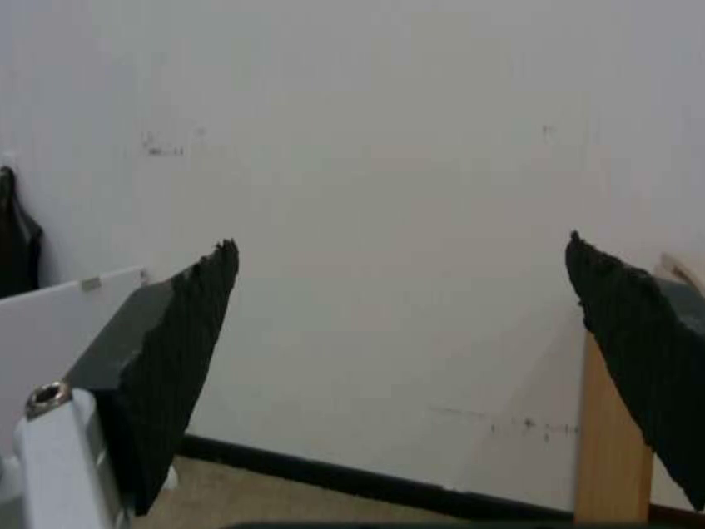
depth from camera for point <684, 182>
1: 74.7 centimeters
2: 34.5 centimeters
1

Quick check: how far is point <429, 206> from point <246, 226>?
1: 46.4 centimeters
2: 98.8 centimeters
1

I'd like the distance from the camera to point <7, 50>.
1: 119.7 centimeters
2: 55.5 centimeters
1

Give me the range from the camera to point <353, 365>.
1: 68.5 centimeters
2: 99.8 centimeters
2

